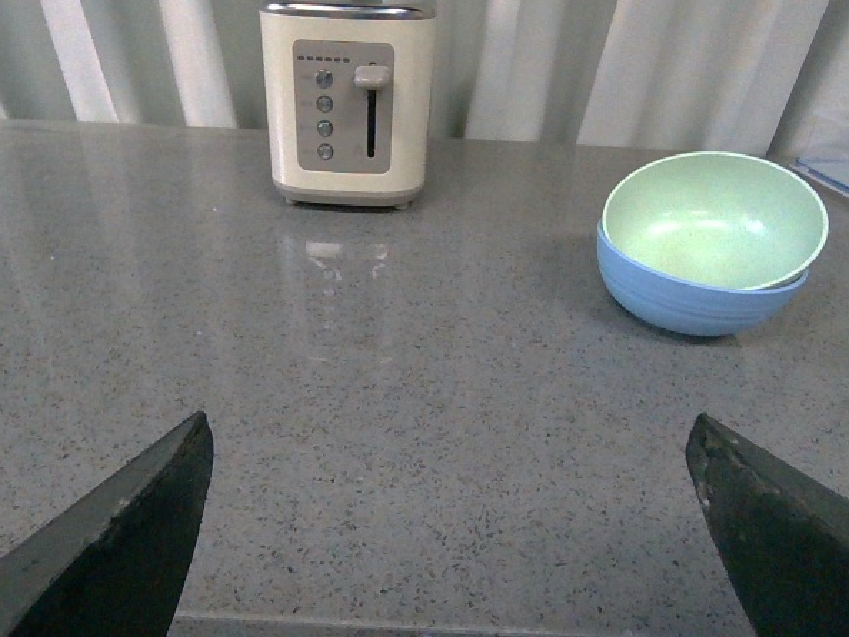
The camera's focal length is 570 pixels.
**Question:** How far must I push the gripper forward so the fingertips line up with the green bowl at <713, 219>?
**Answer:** 324 mm

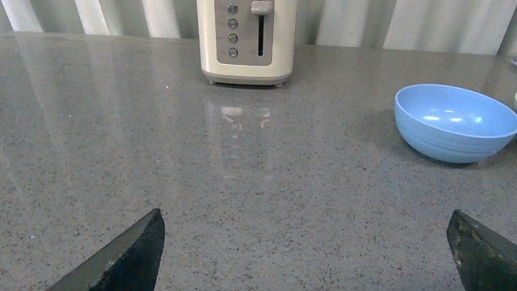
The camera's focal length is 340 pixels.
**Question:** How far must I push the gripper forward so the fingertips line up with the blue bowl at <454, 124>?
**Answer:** 313 mm

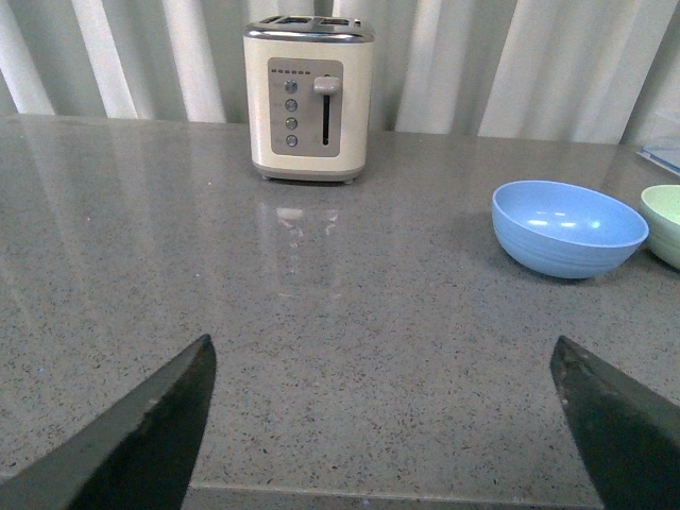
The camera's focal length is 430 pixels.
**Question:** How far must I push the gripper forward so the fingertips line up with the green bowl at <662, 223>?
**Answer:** 276 mm

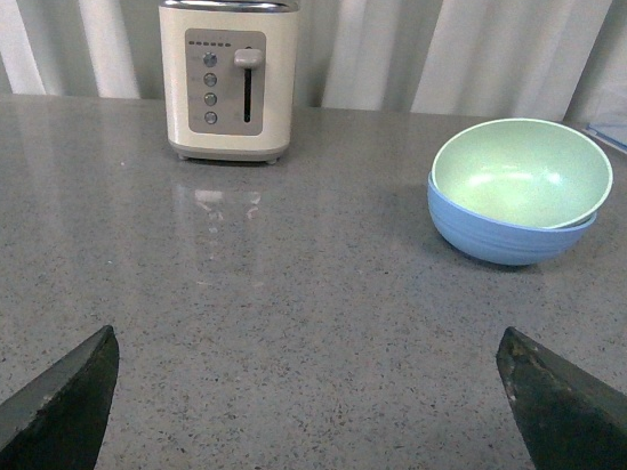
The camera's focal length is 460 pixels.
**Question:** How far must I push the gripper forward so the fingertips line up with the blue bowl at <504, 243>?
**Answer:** 224 mm

